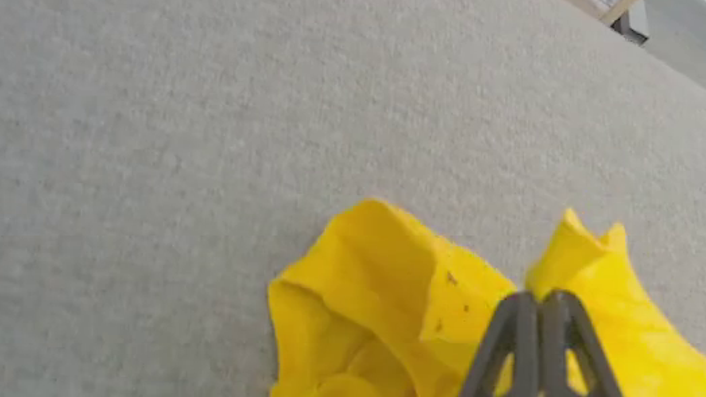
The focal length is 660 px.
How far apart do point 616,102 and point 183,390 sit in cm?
27.1

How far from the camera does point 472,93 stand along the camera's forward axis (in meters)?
0.300

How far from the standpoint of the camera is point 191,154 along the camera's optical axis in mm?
230

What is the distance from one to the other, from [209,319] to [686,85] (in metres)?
0.356

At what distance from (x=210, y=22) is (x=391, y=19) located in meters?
0.080

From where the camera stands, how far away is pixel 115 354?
19.4 centimetres

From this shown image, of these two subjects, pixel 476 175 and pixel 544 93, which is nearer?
pixel 476 175

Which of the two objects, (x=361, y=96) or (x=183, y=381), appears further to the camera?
(x=361, y=96)

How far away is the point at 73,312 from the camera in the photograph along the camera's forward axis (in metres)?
0.195

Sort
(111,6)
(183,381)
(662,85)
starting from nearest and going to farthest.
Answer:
1. (183,381)
2. (111,6)
3. (662,85)

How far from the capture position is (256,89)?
252mm

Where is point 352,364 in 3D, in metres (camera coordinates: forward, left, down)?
(0.208, 0.000, 0.052)

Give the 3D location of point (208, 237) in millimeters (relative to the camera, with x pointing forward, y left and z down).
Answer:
(218, 43, 12)

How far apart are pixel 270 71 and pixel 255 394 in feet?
0.390

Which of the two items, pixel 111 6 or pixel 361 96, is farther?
pixel 361 96

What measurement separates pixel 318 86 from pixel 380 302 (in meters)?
0.096

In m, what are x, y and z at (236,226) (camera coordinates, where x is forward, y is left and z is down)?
(0.224, 0.036, 0.009)

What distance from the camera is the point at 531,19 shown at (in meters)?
0.356

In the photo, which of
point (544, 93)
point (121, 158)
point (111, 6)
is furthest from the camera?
point (544, 93)

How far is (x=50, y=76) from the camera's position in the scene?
0.739 feet

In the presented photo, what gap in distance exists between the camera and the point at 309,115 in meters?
0.256

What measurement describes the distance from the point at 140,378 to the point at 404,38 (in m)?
0.179

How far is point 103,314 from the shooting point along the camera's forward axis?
0.648 feet
